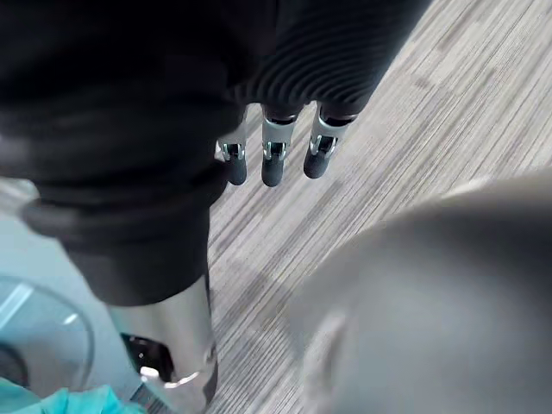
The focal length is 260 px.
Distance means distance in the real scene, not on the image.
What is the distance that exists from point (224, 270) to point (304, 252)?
0.181m

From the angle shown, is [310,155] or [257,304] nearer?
[310,155]

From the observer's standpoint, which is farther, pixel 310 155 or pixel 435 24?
pixel 435 24

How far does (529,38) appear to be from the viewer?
65.1 cm

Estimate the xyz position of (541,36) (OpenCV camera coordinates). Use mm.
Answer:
(711, -469, 646)

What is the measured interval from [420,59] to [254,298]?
0.739 metres

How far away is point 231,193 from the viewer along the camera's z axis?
0.637 metres

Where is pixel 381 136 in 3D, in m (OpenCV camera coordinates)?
(0.268, -0.190, 0.621)

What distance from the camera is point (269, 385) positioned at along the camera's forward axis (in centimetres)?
48.6

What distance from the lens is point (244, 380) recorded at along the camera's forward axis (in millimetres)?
497

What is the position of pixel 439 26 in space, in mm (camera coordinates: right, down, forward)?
(469, -524, 710)

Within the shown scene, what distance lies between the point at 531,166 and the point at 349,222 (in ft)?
1.309

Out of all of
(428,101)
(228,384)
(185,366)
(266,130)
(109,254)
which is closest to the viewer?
(109,254)

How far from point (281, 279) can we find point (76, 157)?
531mm

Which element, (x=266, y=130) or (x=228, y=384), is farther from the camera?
(x=228, y=384)

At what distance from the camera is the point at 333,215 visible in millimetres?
575

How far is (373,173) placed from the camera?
0.592 metres

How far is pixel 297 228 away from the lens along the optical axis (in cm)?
57.8

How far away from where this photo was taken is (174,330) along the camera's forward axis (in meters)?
0.065

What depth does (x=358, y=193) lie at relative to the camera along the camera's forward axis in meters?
0.583

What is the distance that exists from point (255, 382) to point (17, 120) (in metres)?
0.563

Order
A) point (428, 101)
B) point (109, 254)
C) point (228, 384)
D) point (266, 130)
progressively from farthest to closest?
point (428, 101) > point (228, 384) > point (266, 130) > point (109, 254)

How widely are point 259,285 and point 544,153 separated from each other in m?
0.673
